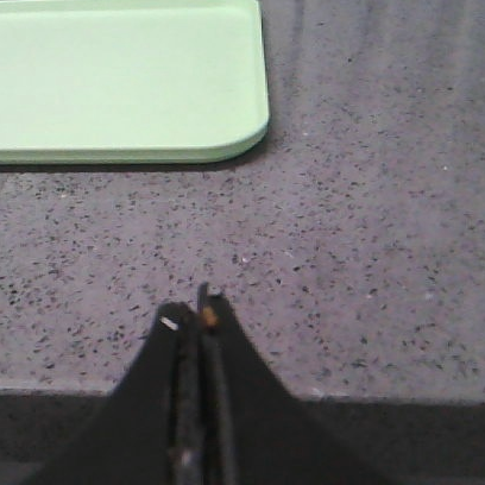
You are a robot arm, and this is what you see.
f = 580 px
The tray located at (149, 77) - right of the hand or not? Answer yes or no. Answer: No.
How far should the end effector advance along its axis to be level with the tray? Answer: 28.3 cm.
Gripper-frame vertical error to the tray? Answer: 0.3 cm up.
